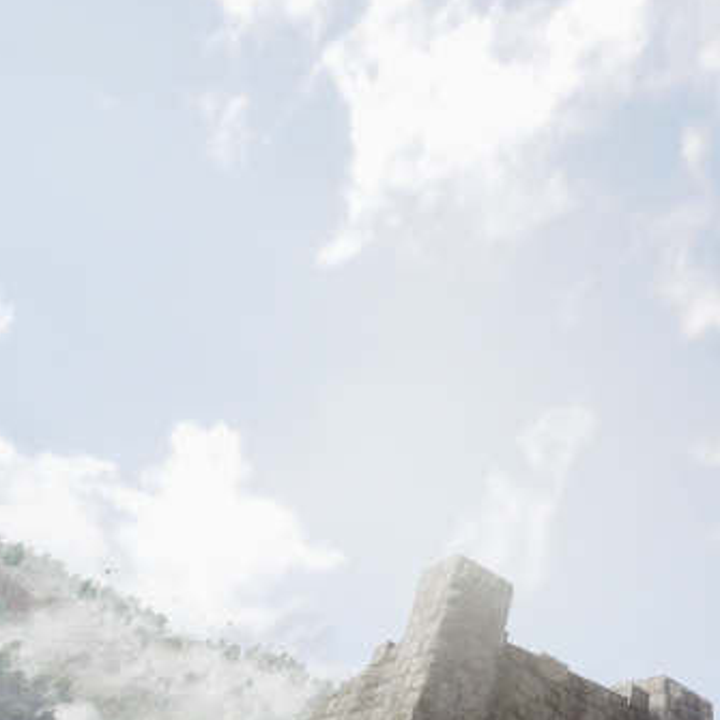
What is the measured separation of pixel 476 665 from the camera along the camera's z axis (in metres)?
11.4

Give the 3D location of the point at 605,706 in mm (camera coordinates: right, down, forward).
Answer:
(4740, 6746, 12462)

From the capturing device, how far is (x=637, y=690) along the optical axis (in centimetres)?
1288

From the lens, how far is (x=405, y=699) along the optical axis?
433 inches

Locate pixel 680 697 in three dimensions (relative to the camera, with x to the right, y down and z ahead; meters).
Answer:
(6.31, 6.72, 12.82)

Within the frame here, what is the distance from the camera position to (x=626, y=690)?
12930mm

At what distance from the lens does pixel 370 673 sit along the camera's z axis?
13.5 m

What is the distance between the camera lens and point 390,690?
38.2 feet

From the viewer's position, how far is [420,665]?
11.2 m

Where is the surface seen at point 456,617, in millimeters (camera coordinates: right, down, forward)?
(1730, 4684, 11708)

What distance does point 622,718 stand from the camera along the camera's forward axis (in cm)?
1247

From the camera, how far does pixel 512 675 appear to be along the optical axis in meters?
12.0
